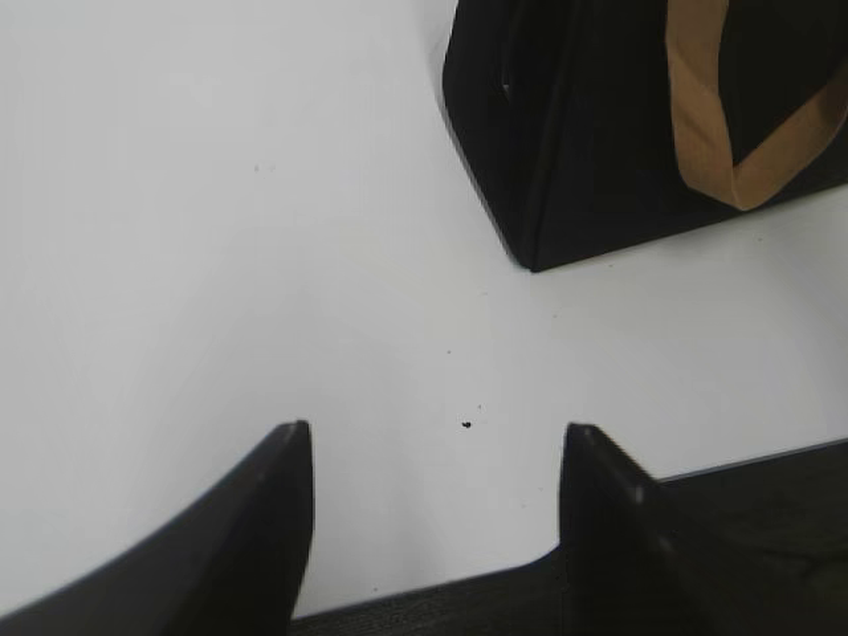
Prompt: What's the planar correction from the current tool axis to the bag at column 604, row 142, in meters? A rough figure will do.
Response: right by 0.08 / up by 0.04

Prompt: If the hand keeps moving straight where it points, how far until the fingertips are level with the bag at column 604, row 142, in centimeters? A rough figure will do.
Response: 21

